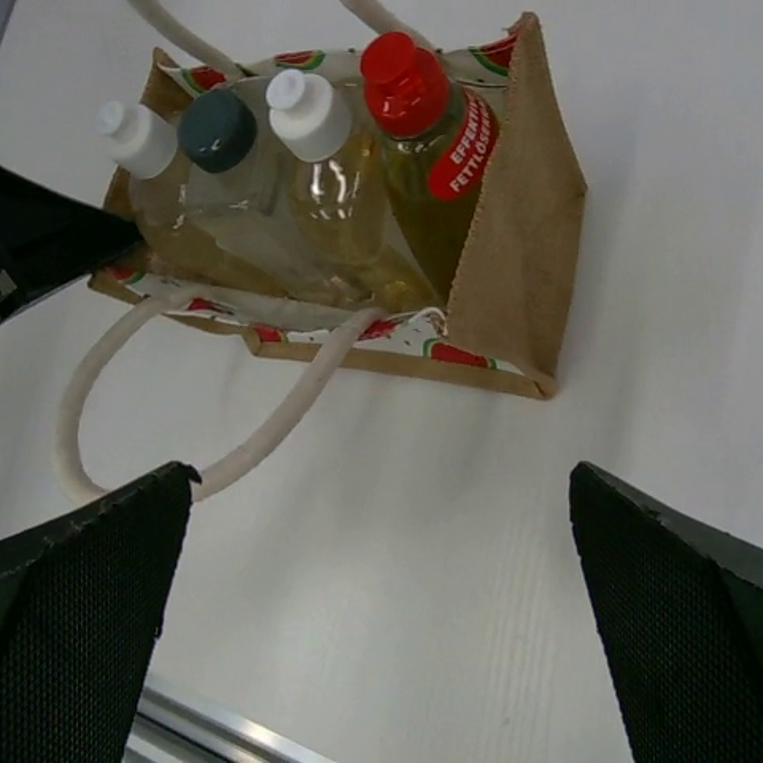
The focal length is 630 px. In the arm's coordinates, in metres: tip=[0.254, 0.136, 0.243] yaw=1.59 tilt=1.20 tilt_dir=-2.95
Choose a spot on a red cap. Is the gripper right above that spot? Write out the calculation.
Red cap: pixel (404, 78)
Where the gripper would land: (545, 529)
Error right in the image ≈ -0.004 m
Error up in the image ≈ 0.139 m
Image right, in the arm's axes = (cos(yaw), sin(yaw)) = (cos(1.59), sin(1.59)) = (-0.019, 1.000)
Image up, in the arm's axes = (-sin(yaw), cos(yaw)) = (-1.000, -0.019)
Move = error right × image right + error up × image up = -0.004 × (-0.019, 1.000) + 0.139 × (-1.000, -0.019) = (-0.139, -0.007) m
Target = tip + move = (0.254, 0.136) + (-0.139, -0.007) = (0.115, 0.129) m
Distance to move = √((-0.139)² + (-0.007)²) = 0.139 m
Lined up (within 0.02 m)? 0.139 ≥ 0.02, so no
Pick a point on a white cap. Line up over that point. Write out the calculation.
White cap: pixel (309, 115)
Where the gripper would land: (545, 529)
Error right in the image ≈ -0.052 m
Error up in the image ≈ 0.153 m
Image right, in the arm's axes = (cos(yaw), sin(yaw)) = (cos(1.59), sin(1.59)) = (-0.019, 1.000)
Image up, in the arm's axes = (-sin(yaw), cos(yaw)) = (-1.000, -0.019)
Move = error right × image right + error up × image up = -0.052 × (-0.019, 1.000) + 0.153 × (-1.000, -0.019) = (-0.152, -0.055) m
Target = tip + move = (0.254, 0.136) + (-0.152, -0.055) = (0.102, 0.081) m
Distance to move = √((-0.152)² + (-0.055)²) = 0.162 m
Already lined up (within 0.02 m)? 0.162 ≥ 0.02, so no
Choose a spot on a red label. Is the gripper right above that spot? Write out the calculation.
Red label: pixel (458, 170)
Where the gripper would land: (545, 529)
Error right in the image ≈ 0.002 m
Error up in the image ≈ 0.128 m
Image right, in the arm's axes = (cos(yaw), sin(yaw)) = (cos(1.59), sin(1.59)) = (-0.019, 1.000)
Image up, in the arm's axes = (-sin(yaw), cos(yaw)) = (-1.000, -0.019)
Move = error right × image right + error up × image up = 0.002 × (-0.019, 1.000) + 0.128 × (-1.000, -0.019) = (-0.128, 0.000) m
Target = tip + move = (0.254, 0.136) + (-0.128, 0.000) = (0.126, 0.136) m
Distance to move = √((-0.128)² + 0.000²) = 0.128 m
Lined up (within 0.02 m)? 0.128 ≥ 0.02, so no
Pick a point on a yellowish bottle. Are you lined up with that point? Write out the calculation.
Yellowish bottle: pixel (334, 189)
Where the gripper would land: (545, 529)
Error right in the image ≈ -0.056 m
Error up in the image ≈ 0.138 m
Image right, in the arm's axes = (cos(yaw), sin(yaw)) = (cos(1.59), sin(1.59)) = (-0.019, 1.000)
Image up, in the arm's axes = (-sin(yaw), cos(yaw)) = (-1.000, -0.019)
Move = error right × image right + error up × image up = -0.056 × (-0.019, 1.000) + 0.138 × (-1.000, -0.019) = (-0.137, -0.059) m
Target = tip + move = (0.254, 0.136) + (-0.137, -0.059) = (0.117, 0.077) m
Distance to move = √((-0.137)² + (-0.059)²) = 0.149 m
Lined up (within 0.02 m)? 0.149 ≥ 0.02, so no
